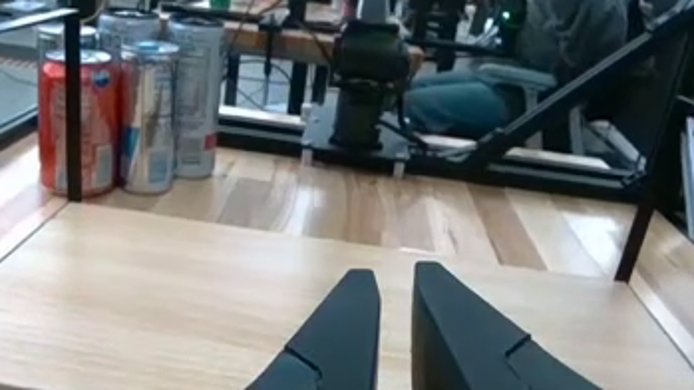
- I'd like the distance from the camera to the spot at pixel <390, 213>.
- About 64.5 centimeters.
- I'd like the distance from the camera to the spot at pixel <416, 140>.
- About 78.4 centimeters.
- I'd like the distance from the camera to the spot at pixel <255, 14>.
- About 189.1 centimeters.
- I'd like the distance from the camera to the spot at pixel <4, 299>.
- About 33.1 centimeters.
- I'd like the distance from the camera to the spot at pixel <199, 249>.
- About 41.9 centimeters.
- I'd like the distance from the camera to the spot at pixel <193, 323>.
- About 34.0 centimeters.
